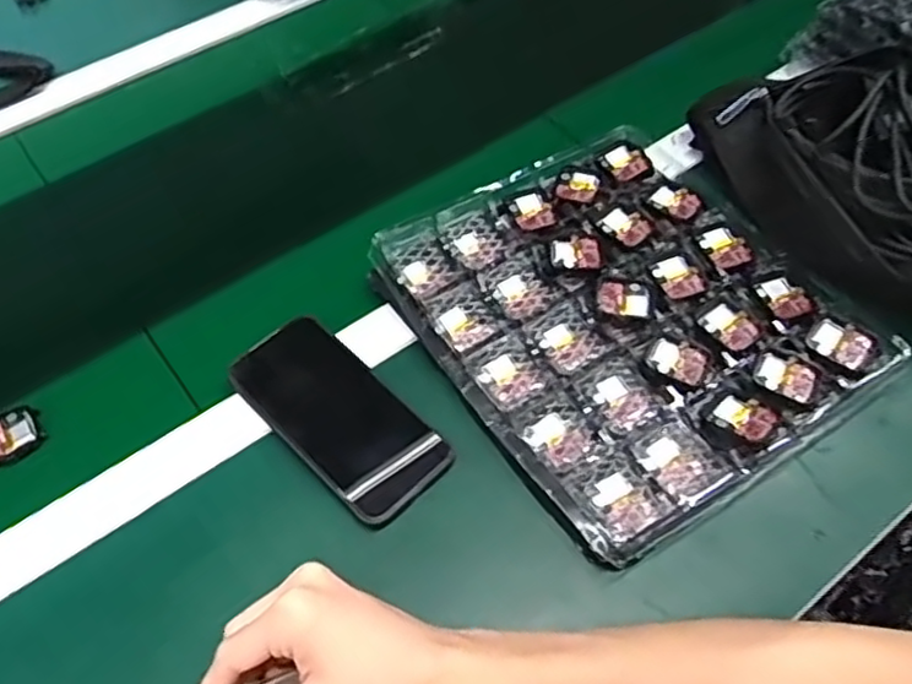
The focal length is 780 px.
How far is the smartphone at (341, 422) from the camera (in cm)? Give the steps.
Opposite edges: (263, 339), (415, 498)
Physical size across the view ≈ 15.0 cm
Apparent size = √((415 − 263)² + (498 − 339)²) = 220 px
Depth = focal length × physical size ÷ apparent size = 780 × 15.0 ÷ 220 = 53.2 cm
